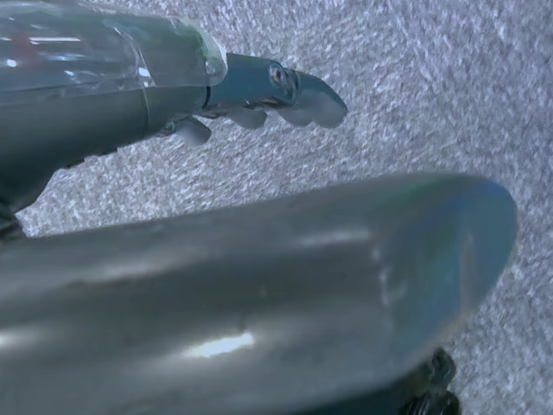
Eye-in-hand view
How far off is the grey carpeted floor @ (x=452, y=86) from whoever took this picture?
45.7 cm
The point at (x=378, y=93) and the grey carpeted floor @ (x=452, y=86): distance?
8.7 cm
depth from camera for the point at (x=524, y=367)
43.7 cm
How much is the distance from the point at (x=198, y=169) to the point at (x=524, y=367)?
46.5 cm
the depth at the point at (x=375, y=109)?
46.8 cm
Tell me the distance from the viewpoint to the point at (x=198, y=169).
50.8 cm
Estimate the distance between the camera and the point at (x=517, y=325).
43.9 cm
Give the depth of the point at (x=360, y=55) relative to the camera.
47.4 cm
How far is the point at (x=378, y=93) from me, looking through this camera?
46.8 cm
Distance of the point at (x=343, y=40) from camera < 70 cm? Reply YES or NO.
YES
